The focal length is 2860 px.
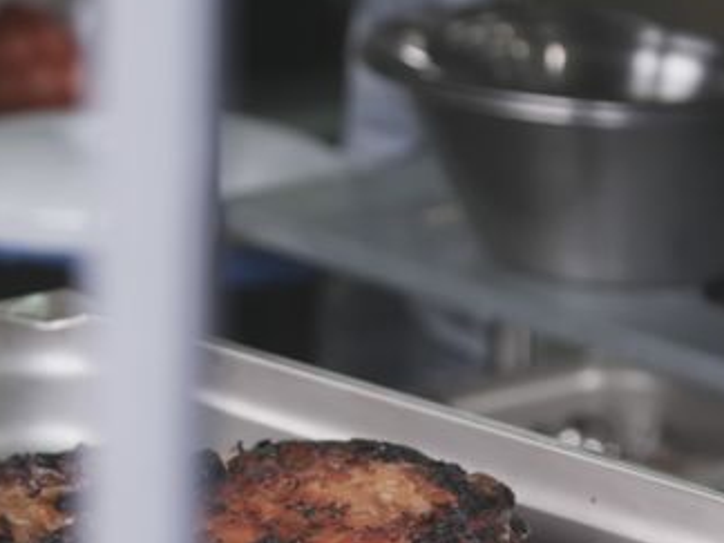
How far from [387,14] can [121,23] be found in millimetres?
2883

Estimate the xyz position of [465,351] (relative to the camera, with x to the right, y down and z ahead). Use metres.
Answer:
(0.12, 0.09, 3.31)

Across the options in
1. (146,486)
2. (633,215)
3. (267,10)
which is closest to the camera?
(146,486)

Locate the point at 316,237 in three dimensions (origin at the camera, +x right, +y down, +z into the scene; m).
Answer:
(-0.05, -0.03, 2.86)

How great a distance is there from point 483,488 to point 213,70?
2.07ft

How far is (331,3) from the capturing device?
477 cm

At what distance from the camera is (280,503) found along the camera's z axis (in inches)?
48.2

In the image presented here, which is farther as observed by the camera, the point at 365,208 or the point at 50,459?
the point at 365,208

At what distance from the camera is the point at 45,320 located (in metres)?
1.49

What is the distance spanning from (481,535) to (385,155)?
6.68 ft

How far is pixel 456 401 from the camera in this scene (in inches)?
83.0

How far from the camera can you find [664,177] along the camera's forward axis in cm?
258

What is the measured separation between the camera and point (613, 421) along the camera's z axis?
90.5 inches

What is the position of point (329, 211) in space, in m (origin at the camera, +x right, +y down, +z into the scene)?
(-0.03, -0.06, 2.94)

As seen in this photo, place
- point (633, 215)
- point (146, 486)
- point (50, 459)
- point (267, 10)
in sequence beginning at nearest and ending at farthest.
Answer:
point (146, 486), point (50, 459), point (633, 215), point (267, 10)

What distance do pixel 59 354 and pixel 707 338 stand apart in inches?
45.2

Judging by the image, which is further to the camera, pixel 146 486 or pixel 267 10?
pixel 267 10

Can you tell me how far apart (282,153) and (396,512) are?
199cm

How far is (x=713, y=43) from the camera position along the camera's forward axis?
9.04 feet

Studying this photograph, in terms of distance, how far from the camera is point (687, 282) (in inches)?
105

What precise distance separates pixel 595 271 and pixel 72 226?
59 cm

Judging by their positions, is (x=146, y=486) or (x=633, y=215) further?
(x=633, y=215)

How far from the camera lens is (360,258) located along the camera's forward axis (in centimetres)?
281
